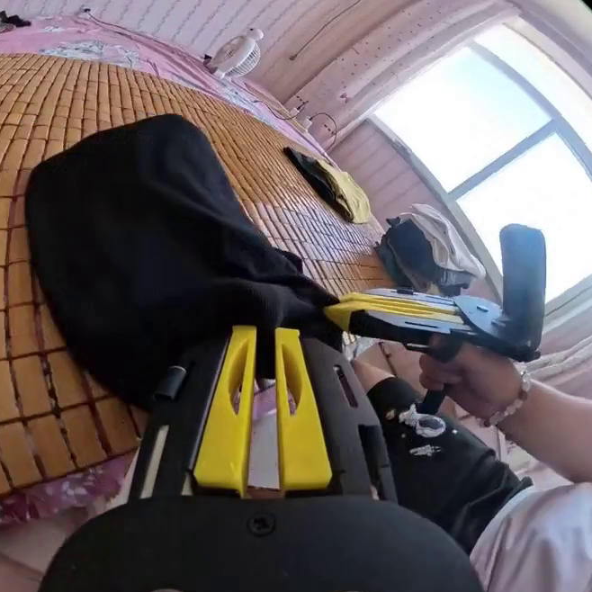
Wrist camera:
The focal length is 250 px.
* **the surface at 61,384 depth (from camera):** 0.132 m.
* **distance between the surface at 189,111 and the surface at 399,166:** 1.968 m.
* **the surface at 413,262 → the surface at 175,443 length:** 0.992 m.
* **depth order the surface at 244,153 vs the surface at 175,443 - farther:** The surface at 244,153.
